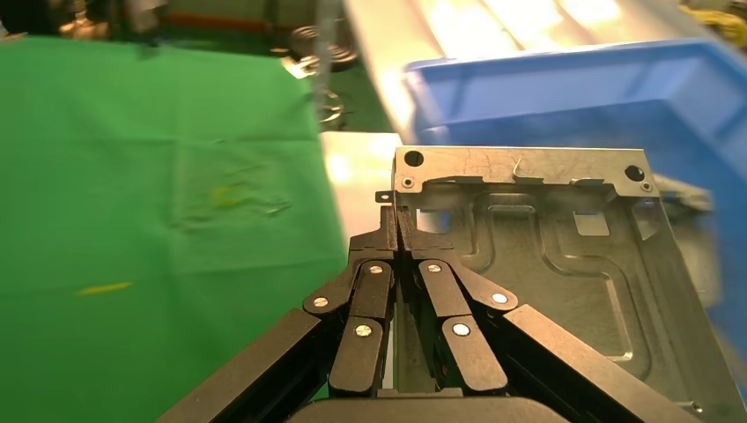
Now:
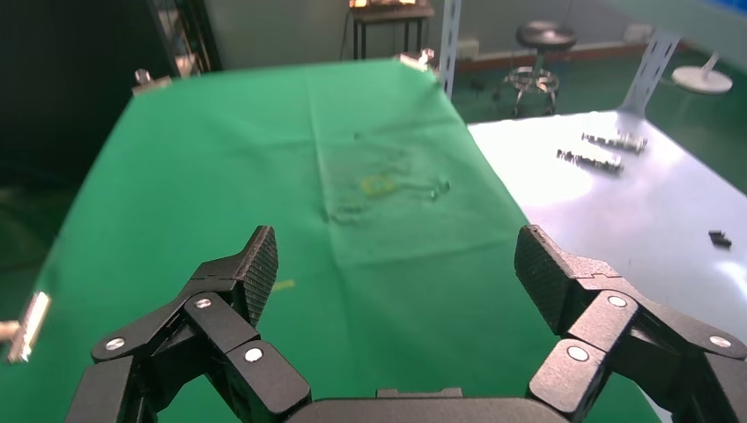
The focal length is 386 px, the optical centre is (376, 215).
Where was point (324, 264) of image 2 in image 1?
[161, 270]
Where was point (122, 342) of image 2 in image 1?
on the gripper
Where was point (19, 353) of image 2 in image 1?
out of view
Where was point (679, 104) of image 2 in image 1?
hidden
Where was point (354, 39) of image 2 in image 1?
out of view
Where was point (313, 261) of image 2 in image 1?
[150, 266]
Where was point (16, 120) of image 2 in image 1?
out of view
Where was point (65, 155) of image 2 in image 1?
out of view
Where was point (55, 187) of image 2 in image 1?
out of view
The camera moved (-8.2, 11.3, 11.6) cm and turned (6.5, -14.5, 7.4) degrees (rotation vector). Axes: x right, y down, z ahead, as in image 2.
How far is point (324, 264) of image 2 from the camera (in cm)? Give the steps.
Match in image 1: (161, 270)
Lens distortion: small
Without the rotation = (161, 270) rotated by (-6.5, 14.5, -7.4) degrees = (282, 328)
Shift in y = 328 − 264 = 64 px
Pixels from centre = 328 − 215 = 113 px
Depth = (focal length × move down − pixels from centre × move ahead) / shift = (386 × 11.3 − 113 × 11.6) / 64 = (4361.8 − 1310.8) / 64 = 3051 / 64 = 47.7 cm
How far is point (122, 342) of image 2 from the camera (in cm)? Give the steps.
Match in image 1: it moves with the camera, so can't triangulate
Depth ≈ 8.9 cm
